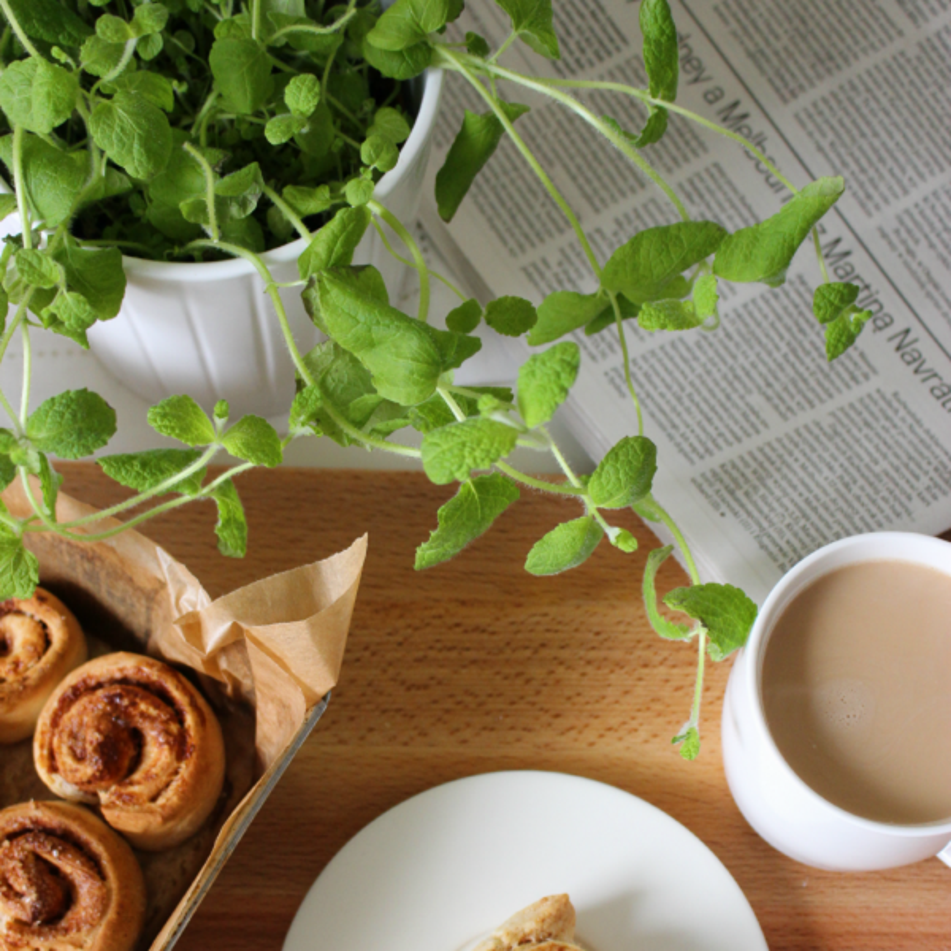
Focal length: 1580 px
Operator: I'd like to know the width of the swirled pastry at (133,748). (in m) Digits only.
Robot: 0.068
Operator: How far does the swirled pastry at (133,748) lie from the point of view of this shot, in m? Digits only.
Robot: 0.545
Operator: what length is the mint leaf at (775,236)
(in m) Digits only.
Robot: 0.043
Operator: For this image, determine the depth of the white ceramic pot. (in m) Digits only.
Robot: 0.486
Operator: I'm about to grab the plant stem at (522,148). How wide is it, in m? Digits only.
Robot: 0.002
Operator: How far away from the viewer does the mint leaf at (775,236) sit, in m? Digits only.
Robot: 0.443
